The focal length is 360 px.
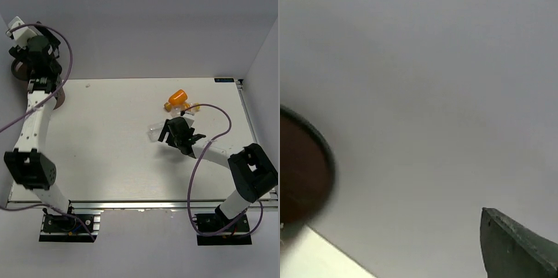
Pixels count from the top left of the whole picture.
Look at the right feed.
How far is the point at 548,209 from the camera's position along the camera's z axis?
45.8 cm

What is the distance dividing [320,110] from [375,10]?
0.159 m

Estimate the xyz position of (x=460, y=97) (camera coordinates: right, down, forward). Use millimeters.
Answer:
(46, -46, 426)

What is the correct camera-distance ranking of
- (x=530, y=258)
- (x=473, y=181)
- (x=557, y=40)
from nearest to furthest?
(x=530, y=258)
(x=557, y=40)
(x=473, y=181)

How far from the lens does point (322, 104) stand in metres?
0.489

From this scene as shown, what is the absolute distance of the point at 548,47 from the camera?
0.375 m

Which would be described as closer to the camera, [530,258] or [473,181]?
[530,258]

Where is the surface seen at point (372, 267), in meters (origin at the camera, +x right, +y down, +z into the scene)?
(-0.082, 0.227, 0.618)

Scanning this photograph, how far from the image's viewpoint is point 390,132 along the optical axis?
47.7cm

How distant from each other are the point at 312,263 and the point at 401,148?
10.34 inches

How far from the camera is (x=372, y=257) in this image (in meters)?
0.605

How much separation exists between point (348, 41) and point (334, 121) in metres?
0.115

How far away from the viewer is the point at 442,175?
482mm

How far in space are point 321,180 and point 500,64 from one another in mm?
231

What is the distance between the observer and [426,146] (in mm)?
470

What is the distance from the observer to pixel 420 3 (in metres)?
0.392

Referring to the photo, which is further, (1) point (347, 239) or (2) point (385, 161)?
(1) point (347, 239)

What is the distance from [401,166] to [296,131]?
148 mm

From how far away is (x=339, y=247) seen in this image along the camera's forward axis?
620mm

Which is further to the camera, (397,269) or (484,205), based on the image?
(397,269)

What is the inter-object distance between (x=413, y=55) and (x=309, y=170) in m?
0.178

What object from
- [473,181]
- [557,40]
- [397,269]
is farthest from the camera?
[397,269]

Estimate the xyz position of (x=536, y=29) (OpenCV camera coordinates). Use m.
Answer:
(0.113, -0.106, 0.371)
